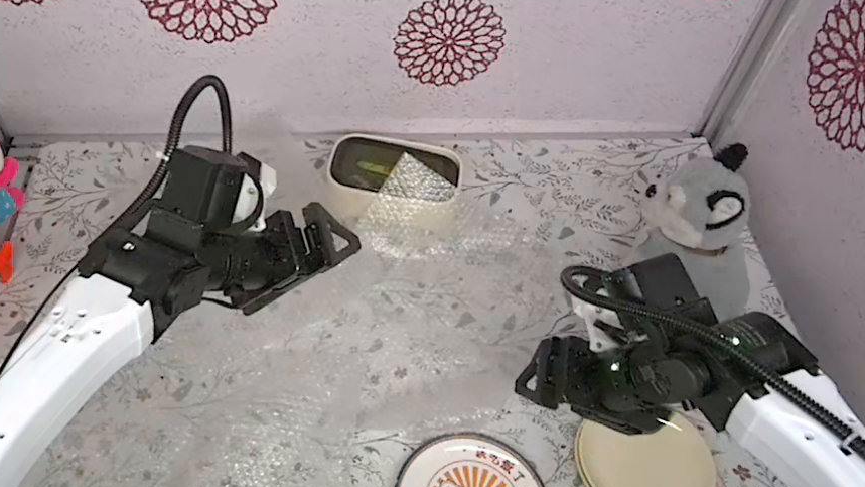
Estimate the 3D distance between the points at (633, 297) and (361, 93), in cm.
67.6
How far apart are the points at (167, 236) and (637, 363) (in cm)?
41.5
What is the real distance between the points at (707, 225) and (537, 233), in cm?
26.7
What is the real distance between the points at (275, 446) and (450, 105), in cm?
64.0
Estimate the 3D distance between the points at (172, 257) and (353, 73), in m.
0.693
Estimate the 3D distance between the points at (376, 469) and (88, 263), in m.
0.487
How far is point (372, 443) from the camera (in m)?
0.915
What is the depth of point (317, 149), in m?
1.233
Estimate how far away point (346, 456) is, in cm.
88.8
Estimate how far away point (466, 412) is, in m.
0.888
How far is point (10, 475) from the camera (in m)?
0.460
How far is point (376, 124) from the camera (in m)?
1.271
